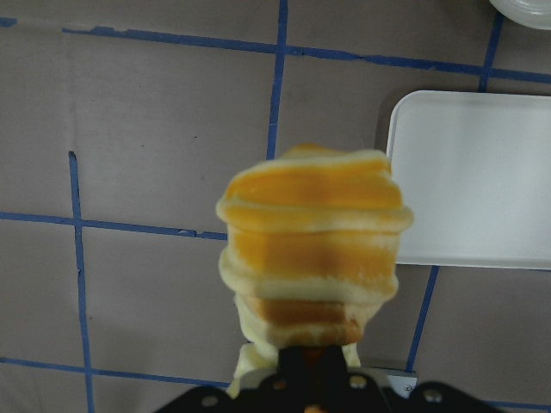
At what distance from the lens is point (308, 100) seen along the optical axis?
472mm

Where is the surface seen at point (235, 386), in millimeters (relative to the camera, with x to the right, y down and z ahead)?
(-14, 61, 136)

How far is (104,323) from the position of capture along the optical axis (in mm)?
582

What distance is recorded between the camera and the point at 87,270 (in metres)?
0.553

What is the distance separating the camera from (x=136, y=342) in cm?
59.1

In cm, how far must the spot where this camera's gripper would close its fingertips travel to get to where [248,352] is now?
2.7

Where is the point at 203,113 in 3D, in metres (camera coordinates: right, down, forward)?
(-0.088, -0.112, 0.480)

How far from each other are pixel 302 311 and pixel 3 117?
1.645 ft

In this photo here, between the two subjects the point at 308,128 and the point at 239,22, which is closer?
the point at 239,22

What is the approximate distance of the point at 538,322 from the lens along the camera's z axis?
56.7 cm

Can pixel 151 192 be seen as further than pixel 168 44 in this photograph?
Yes

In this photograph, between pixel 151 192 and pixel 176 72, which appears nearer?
pixel 176 72

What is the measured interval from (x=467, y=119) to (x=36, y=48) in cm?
50.8

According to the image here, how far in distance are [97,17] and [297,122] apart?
0.253 m

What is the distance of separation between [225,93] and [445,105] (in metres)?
0.259

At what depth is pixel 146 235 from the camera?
53.4 centimetres

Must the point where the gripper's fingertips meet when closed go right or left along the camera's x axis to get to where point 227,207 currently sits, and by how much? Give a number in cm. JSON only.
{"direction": "left", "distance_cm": 3.2}

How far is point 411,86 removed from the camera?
0.465m

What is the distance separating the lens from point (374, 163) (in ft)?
0.533

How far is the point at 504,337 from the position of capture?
1.891ft

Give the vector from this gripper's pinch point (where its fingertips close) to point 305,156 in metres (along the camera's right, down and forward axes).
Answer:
(0.000, -0.079, 0.008)

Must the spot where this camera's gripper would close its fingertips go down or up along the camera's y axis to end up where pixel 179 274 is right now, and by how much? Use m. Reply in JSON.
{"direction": "down", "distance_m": 0.035}

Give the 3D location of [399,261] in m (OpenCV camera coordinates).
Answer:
(0.164, 0.073, 0.535)

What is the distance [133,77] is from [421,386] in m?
0.459

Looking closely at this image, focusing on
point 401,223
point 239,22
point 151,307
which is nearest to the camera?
point 401,223

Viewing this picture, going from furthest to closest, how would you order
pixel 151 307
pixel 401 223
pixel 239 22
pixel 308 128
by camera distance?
pixel 151 307 → pixel 308 128 → pixel 239 22 → pixel 401 223

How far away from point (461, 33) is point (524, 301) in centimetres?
37.2
